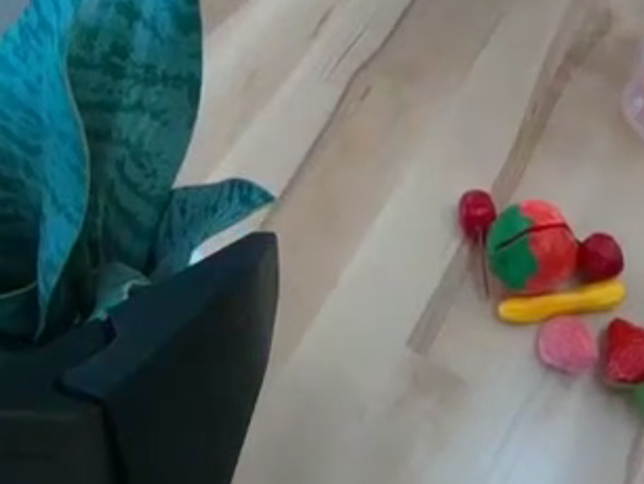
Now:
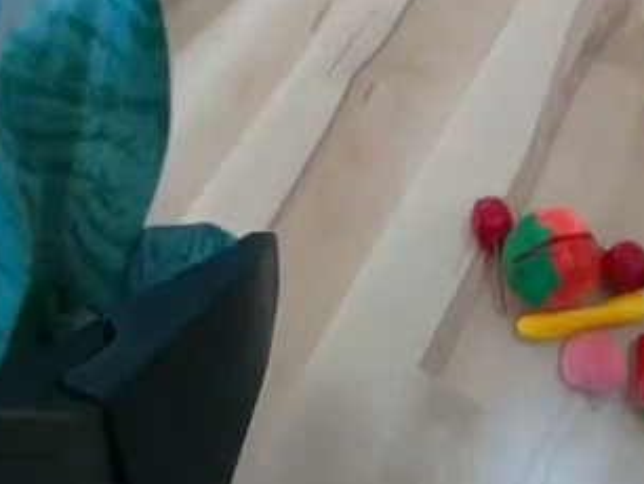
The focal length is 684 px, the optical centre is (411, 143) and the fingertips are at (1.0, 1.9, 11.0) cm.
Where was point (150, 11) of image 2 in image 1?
out of view
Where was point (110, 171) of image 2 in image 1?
[146, 138]
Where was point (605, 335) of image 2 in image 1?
[579, 319]
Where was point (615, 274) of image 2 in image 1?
[589, 263]
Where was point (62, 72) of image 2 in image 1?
[108, 50]
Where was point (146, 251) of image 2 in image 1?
[175, 209]
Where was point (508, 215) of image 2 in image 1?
[492, 206]
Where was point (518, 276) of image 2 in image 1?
[500, 263]
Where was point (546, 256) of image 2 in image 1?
[525, 244]
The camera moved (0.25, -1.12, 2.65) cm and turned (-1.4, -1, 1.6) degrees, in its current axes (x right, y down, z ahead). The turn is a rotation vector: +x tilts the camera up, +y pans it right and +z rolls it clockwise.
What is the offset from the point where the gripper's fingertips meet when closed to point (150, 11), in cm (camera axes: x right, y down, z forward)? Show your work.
In image 1: out of view, so can't triangulate
Estimated depth: about 15.6 cm
Right of the camera = (x - centre x) * depth / focal length = (150 - 411) * 15.6 / 684 = -6.0 cm
Down from the camera = (y - centre y) * depth / focal length = (11 - 143) * 15.6 / 684 = -3.0 cm
From the fingertips = (right, down, depth) - fingertips = (-6.0, -3.0, 15.6) - (1.0, 1.9, 11.0) = (-7.0, -4.9, 4.6) cm
Between the fingers? no
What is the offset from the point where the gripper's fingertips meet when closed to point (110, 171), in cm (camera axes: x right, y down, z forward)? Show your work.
In image 1: (146, 138)
Lens distortion: small
Corrected for the turn = (146, 138) rotated by (1.4, 1, -1.6) degrees = (159, 129)
Parallax in x = 159 - 110 = 49 px
Pixels from centre = 159 - 411 = -252 px
Depth = (focal length * move right - pixels from centre * move ahead) / parallax = (684 * 0.25 - (-252) * 2.65) / 49 = (171 - (-667.8)) / 49 = 838.8 / 49 = 17.1 cm
Right of the camera = (x - centre x) * depth / focal length = (110 - 411) * 17.1 / 684 = -7.5 cm
Down from the camera = (y - centre y) * depth / focal length = (171 - 143) * 17.1 / 684 = 0.7 cm
From the fingertips = (right, down, depth) - fingertips = (-7.5, 0.7, 17.1) - (1.0, 1.9, 11.0) = (-8.5, -1.2, 6.1) cm
Between the fingers? no
